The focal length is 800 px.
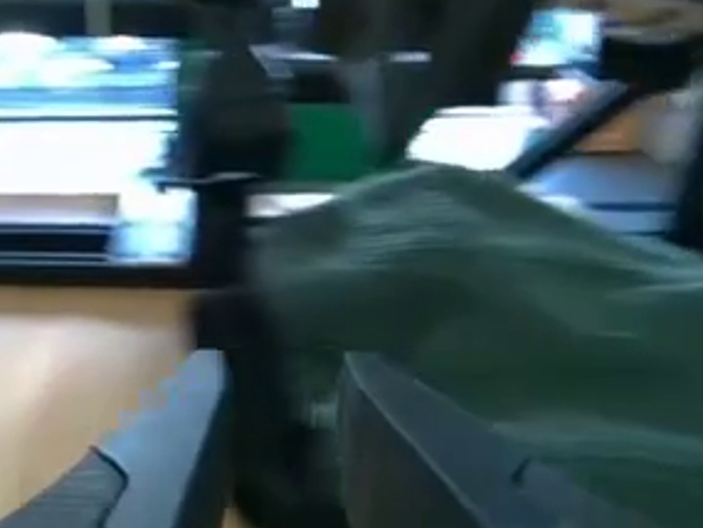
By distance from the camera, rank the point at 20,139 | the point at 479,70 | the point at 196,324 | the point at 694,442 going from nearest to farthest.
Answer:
the point at 479,70 < the point at 694,442 < the point at 196,324 < the point at 20,139

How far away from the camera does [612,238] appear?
0.53m

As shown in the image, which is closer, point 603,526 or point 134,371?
point 603,526

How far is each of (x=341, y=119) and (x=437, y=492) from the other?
1005 mm

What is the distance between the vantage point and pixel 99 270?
607mm

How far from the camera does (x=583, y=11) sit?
0.926ft

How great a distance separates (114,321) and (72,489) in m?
0.53

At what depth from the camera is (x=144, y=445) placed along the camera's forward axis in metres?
0.07

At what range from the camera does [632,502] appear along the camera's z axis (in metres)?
0.41

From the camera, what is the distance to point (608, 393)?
451 mm

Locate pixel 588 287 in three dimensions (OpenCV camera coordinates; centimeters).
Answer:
(13.1, 1.3, 49.4)

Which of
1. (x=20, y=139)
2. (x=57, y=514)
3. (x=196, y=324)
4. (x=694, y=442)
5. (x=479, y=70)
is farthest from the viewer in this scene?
(x=20, y=139)

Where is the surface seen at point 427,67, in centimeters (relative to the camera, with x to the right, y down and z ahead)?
(2.1, -5.8, 24.3)

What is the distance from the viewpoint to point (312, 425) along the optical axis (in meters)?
0.45

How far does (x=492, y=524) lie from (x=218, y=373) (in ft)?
0.13

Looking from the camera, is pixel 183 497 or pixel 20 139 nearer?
pixel 183 497

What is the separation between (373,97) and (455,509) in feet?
0.61

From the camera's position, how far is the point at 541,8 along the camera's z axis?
268 millimetres

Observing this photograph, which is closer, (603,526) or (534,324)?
(603,526)

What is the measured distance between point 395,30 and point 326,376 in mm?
269

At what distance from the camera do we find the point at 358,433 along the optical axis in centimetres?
9.3

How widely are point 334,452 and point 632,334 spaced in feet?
0.57

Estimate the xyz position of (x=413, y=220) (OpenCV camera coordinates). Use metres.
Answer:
(0.036, -0.027, 0.524)
